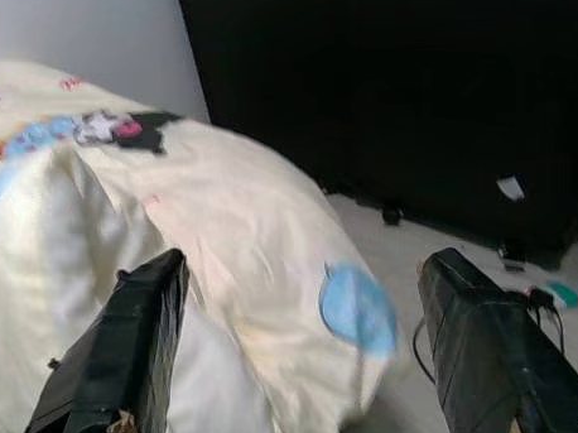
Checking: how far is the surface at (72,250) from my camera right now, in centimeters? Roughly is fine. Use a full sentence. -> Relative to the camera, the surface at (72,250) sits at a depth of 32 centimeters.
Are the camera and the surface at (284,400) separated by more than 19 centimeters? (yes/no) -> yes
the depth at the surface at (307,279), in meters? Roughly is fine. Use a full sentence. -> Measured from the camera, the surface at (307,279) is 0.48 meters away.
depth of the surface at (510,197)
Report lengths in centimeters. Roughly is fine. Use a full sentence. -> Relative to the camera, the surface at (510,197) sits at a depth of 101 centimeters.
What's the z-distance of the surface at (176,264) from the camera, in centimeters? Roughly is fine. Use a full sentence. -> The depth of the surface at (176,264) is 10 centimeters.
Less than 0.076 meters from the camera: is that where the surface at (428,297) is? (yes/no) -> no
